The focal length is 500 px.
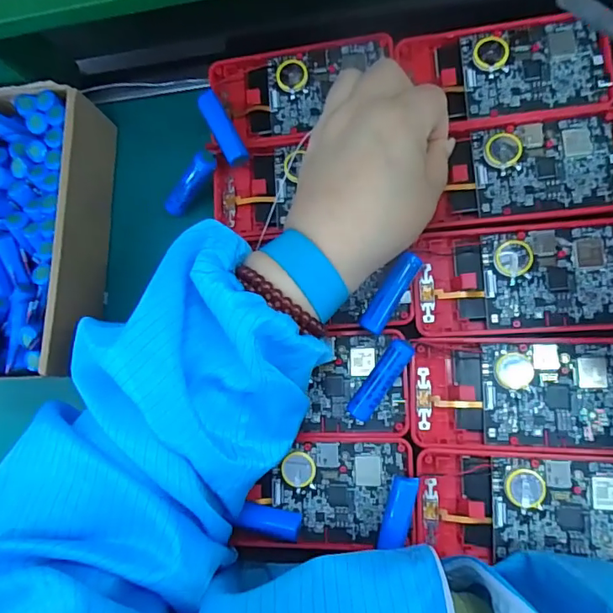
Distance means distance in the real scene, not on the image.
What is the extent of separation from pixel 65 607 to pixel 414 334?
0.696 feet

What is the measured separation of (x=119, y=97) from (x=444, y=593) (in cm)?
38.5

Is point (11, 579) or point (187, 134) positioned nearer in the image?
point (11, 579)

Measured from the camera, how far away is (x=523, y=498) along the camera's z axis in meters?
0.274

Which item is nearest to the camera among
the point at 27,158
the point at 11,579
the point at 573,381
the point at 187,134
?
the point at 11,579

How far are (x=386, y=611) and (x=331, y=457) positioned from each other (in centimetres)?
10.8

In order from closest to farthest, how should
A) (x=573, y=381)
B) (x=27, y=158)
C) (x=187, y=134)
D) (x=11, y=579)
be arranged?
(x=11, y=579) → (x=573, y=381) → (x=27, y=158) → (x=187, y=134)

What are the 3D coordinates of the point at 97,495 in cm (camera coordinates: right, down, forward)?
(-9.6, 8.7, 23.0)

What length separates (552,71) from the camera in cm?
30.3

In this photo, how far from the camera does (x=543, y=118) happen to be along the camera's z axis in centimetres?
30.0

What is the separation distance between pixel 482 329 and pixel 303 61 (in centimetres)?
20.6

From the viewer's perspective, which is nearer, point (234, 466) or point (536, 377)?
point (234, 466)

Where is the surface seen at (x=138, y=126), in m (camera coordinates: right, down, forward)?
(-0.130, -0.139, 0.387)

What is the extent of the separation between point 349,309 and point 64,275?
177mm

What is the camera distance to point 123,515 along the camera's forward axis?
228 millimetres

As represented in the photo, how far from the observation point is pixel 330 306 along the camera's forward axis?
0.259 metres

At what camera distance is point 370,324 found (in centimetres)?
28.8

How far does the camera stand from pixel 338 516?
29.2cm

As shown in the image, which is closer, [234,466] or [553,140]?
[234,466]

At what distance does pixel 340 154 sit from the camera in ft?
0.845

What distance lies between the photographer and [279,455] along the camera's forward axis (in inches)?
10.25

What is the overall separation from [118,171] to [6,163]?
0.072 metres

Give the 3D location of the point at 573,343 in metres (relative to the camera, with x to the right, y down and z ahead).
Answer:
(0.150, 0.021, 0.283)
